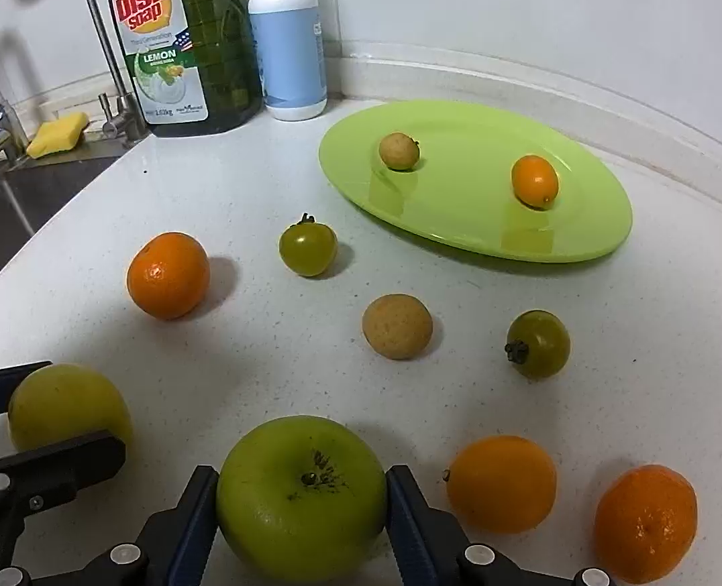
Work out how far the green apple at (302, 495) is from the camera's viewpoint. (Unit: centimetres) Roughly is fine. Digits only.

9

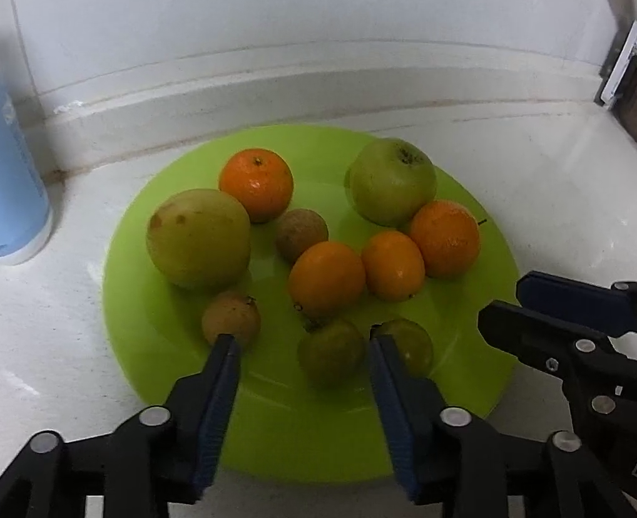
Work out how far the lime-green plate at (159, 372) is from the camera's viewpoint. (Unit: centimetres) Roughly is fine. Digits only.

14

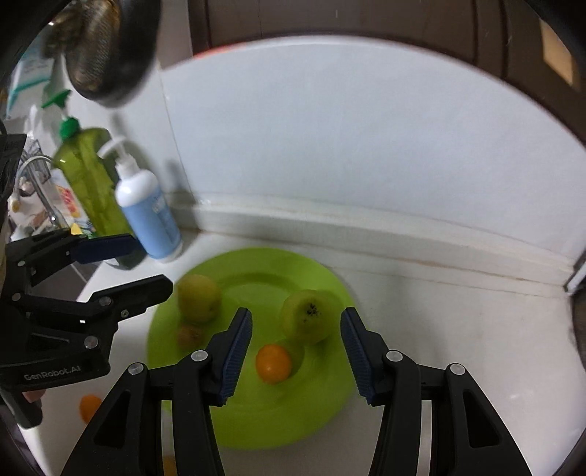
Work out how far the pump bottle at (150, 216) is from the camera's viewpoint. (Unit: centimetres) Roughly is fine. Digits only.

23

